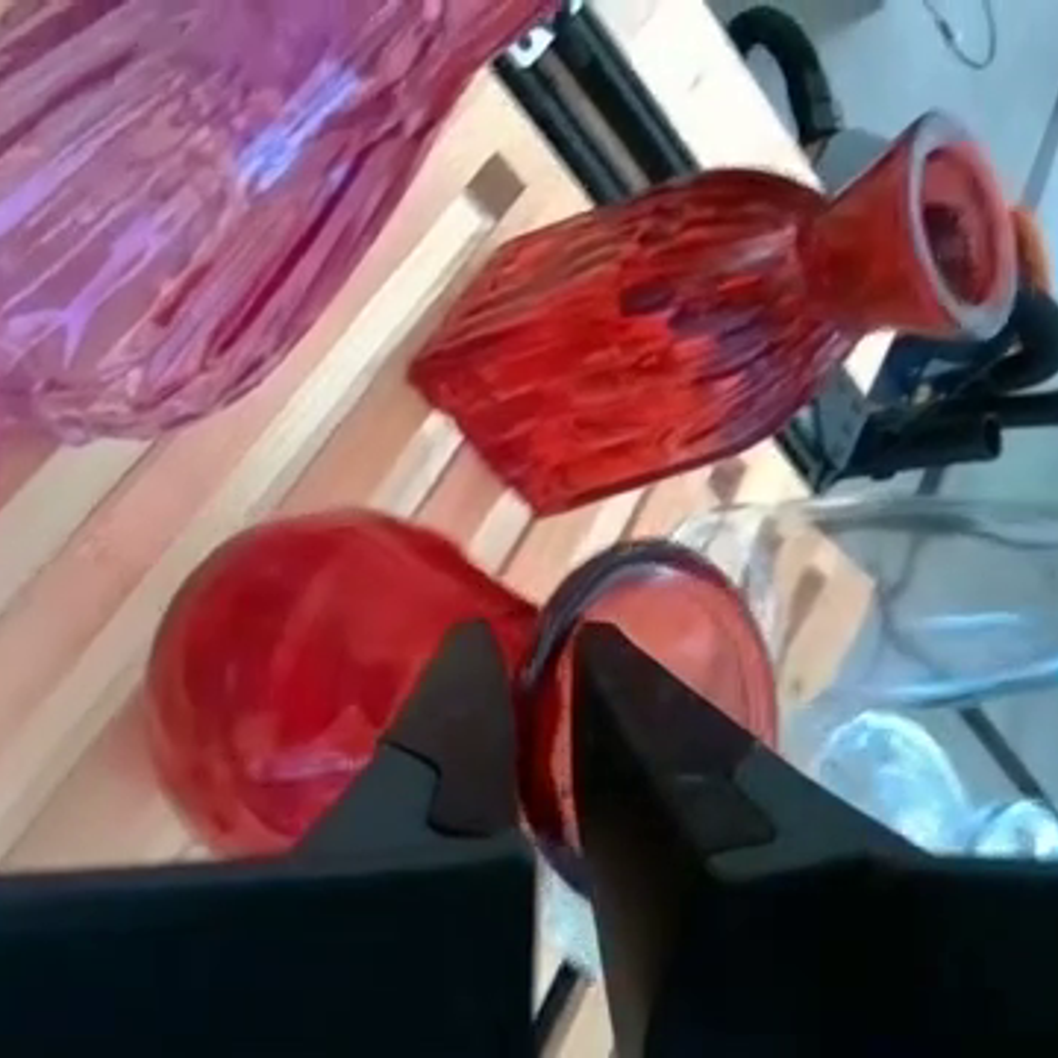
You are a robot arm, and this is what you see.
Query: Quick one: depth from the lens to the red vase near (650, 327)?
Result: 18.0 centimeters
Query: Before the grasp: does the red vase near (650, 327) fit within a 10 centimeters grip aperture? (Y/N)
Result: Y
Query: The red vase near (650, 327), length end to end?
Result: 11.4 centimeters
